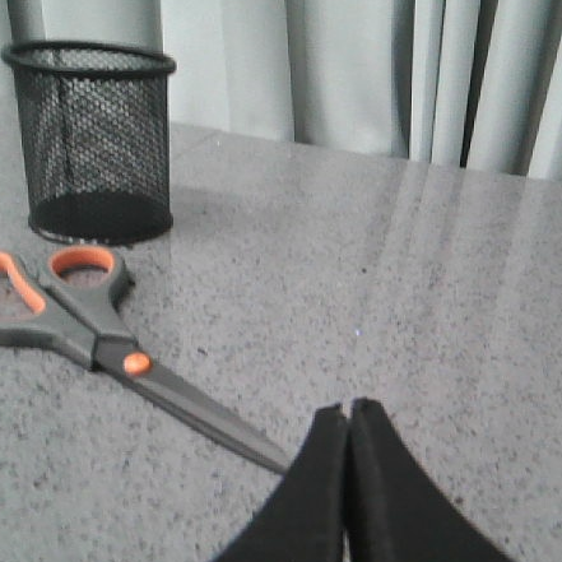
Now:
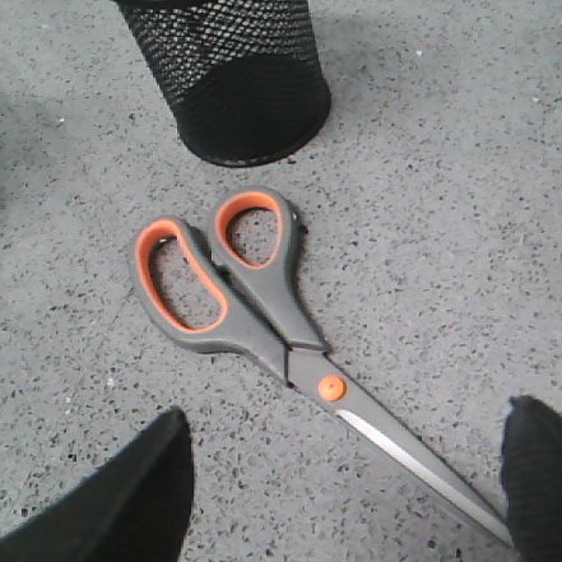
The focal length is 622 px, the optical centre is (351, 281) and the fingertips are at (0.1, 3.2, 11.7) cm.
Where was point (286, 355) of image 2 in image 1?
[96, 341]
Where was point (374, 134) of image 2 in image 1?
[206, 242]
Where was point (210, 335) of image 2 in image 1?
[20, 323]
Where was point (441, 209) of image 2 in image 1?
[256, 283]
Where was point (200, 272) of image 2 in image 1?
[23, 285]
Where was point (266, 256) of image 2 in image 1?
[92, 285]
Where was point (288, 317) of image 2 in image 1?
[104, 319]
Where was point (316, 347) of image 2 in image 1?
[128, 339]
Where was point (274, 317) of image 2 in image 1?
[90, 319]
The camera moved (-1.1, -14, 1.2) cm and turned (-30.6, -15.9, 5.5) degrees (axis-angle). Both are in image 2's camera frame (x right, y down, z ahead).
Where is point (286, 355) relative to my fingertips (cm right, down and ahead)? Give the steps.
In image 1: (96, 341)
Lens distortion: small
Corrected for the turn = (96, 341) rotated by (30.6, 15.9, -5.5) degrees = (262, 14)
Shift in y = 14 - 355 = -341 px
Pixels from centre = 14 - 281 = -267 px
Depth = (focal length × move down - pixels from centre × move ahead) / shift = (622 × (-14) - (-267) × 1.2) / (-341) = (-8708 - (-320.4)) / (-341) = -8387.6 / (-341) = 24.6 cm
Right of the camera = (x - centre x) × depth / focal length = (286 - 351) × 24.6 / 622 = -2.6 cm
Down from the camera = (y - centre y) × depth / focal length = (355 - 281) × 24.6 / 622 = 2.9 cm
From the fingertips = (right, down, depth) - fingertips = (-2.6, 2.9, 24.6) - (0.1, 3.2, 11.7) = (-2.7, -0.3, 12.9) cm
Between the fingers? no
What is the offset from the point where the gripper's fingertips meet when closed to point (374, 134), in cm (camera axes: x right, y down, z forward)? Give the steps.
In image 1: (206, 242)
Lens distortion: small
Corrected for the turn = (206, 242) rotated by (30.6, 15.9, -5.5) degrees = (353, -127)
Shift in y = -127 - 134 = -261 px
Pixels from centre = -127 - 281 = -408 px
Depth = (focal length × move down - pixels from centre × move ahead) / shift = (622 × (-14) - (-408) × 1.2) / (-261) = (-8708 - (-489.6)) / (-261) = -8218.4 / (-261) = 31.5 cm
Right of the camera = (x - centre x) × depth / focal length = (374 - 351) × 31.5 / 622 = 1.2 cm
Down from the camera = (y - centre y) × depth / focal length = (134 - 281) × 31.5 / 622 = -7.4 cm
From the fingertips = (right, down, depth) - fingertips = (1.2, -7.4, 31.5) - (0.1, 3.2, 11.7) = (1.1, -10.6, 19.8) cm
Between the fingers? no
